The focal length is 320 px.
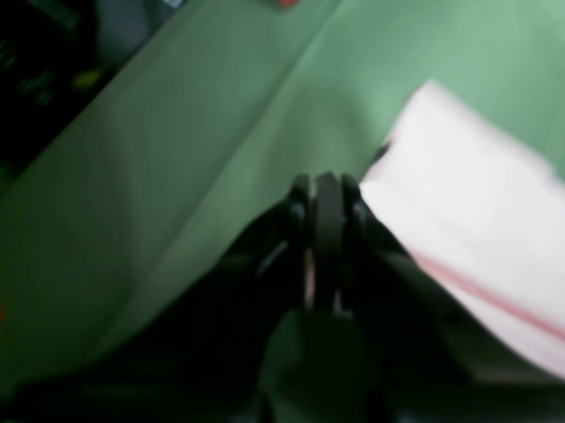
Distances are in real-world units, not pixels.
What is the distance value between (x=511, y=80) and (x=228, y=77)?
26.3 centimetres

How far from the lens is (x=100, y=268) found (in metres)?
0.22

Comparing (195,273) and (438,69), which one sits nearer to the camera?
(195,273)

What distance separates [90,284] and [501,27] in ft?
1.37

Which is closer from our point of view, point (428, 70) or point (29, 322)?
point (29, 322)

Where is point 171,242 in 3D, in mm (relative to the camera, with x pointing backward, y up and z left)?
(-230, -22, 75)

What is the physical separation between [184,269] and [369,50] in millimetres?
236

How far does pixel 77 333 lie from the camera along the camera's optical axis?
0.706 ft

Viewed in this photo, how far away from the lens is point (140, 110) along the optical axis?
9.62 inches

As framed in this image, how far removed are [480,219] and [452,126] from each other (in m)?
0.09

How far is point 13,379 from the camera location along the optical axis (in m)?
0.21

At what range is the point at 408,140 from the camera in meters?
0.26

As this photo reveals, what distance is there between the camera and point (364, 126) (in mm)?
260

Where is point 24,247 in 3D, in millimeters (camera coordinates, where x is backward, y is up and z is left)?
(-221, -23, 163)

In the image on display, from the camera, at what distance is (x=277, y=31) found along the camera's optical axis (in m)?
0.27

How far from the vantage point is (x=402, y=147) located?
0.25m

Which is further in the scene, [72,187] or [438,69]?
[438,69]

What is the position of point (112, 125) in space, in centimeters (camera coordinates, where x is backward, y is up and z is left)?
(-24.0, 6.1, 11.9)

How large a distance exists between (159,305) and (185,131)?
0.12 meters

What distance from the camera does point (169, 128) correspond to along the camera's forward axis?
244 millimetres

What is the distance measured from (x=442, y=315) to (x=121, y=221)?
8.68 inches
